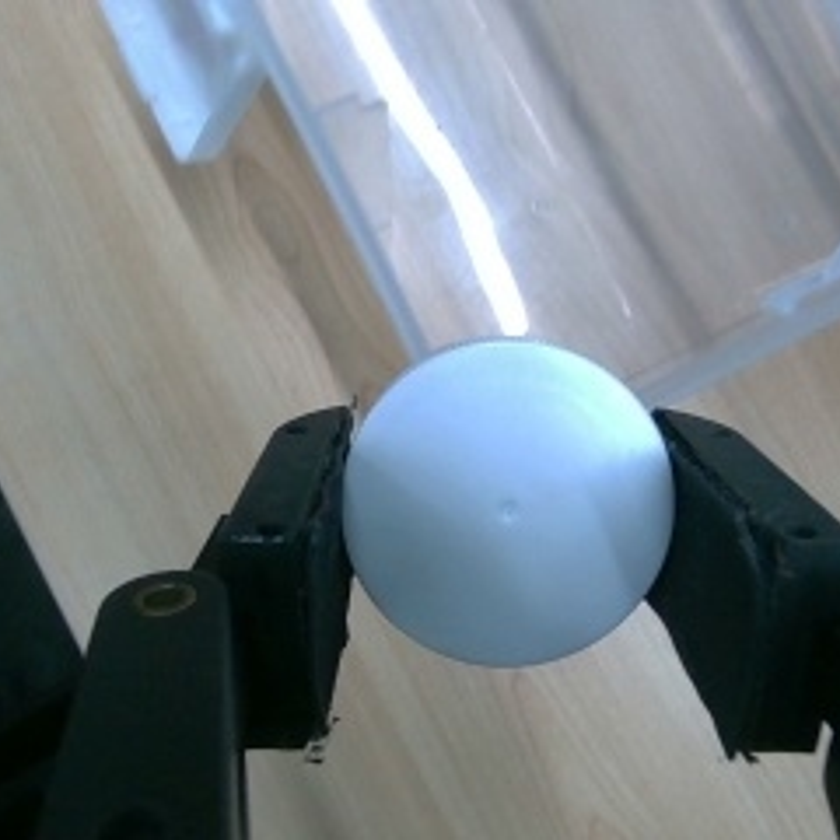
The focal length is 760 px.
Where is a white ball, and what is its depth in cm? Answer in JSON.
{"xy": [509, 498], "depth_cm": 8.6}
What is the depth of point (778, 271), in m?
0.29
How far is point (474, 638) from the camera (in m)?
0.09
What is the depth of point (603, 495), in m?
0.09
